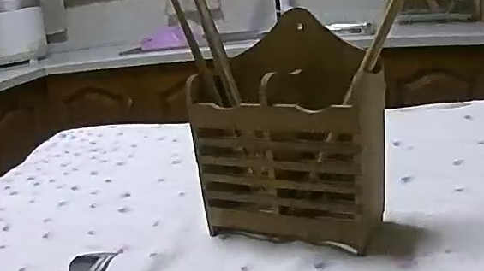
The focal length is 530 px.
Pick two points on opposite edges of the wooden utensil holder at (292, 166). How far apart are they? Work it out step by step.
True span ≈ 18.9 cm
Edges: (284, 239), (286, 12)
Apparent span = √((286 − 284)² + (239 − 12)²) = 227 px
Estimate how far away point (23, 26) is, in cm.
176.6
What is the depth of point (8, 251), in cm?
42.7
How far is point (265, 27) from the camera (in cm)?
199.5
